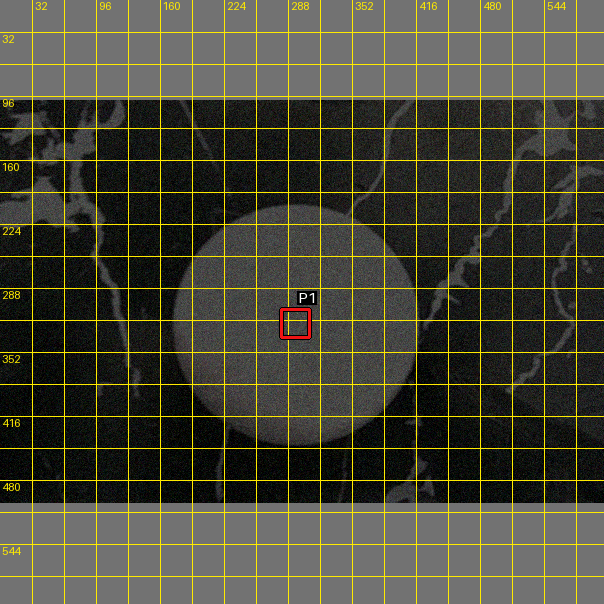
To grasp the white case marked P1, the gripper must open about 5 cm.
